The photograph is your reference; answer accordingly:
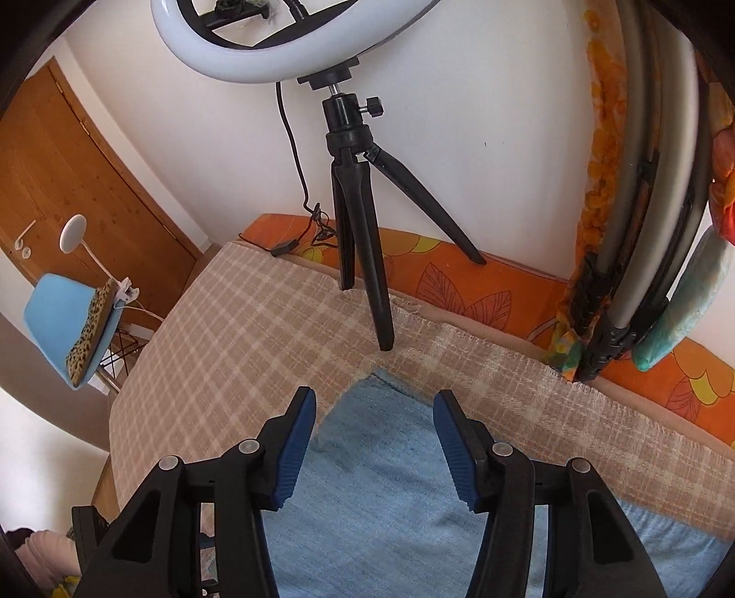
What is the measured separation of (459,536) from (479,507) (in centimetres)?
11.8

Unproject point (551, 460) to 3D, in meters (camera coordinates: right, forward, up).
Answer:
(0.131, 0.156, -0.101)

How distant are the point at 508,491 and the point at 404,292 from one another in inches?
9.82

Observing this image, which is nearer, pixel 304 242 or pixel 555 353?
pixel 555 353

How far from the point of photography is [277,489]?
6.8cm

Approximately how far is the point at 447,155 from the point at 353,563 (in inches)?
13.27

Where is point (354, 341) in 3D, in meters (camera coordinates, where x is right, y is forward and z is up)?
(-0.017, 0.277, -0.020)

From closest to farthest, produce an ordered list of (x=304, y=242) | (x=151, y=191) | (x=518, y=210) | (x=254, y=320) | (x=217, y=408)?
1. (x=518, y=210)
2. (x=217, y=408)
3. (x=254, y=320)
4. (x=304, y=242)
5. (x=151, y=191)

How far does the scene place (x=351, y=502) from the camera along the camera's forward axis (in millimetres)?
165

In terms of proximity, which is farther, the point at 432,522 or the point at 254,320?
the point at 254,320

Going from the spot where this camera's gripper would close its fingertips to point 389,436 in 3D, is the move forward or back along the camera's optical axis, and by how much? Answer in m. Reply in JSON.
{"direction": "forward", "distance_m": 0.052}

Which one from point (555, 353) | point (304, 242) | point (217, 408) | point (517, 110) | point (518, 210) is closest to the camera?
point (517, 110)

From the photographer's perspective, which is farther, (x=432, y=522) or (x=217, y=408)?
(x=217, y=408)

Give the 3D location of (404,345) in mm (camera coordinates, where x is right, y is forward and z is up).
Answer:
(30, 255, -22)

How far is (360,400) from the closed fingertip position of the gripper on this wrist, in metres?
0.08

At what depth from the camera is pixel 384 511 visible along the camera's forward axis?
0.16 meters

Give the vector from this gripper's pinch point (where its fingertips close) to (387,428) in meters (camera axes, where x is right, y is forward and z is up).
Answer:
(0.010, 0.055, -0.037)

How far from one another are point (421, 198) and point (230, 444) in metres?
0.31

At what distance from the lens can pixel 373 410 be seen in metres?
0.20

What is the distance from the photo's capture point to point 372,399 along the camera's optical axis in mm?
202

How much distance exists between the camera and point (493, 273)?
269 mm

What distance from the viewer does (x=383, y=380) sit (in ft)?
0.70

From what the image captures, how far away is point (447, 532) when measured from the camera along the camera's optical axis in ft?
0.48

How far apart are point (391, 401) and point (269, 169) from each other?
16.62 inches

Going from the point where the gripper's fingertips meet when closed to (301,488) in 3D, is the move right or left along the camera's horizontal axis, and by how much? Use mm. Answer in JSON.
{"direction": "left", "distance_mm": 53}

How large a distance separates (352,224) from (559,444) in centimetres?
22.7

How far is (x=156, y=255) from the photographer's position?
1.22 m
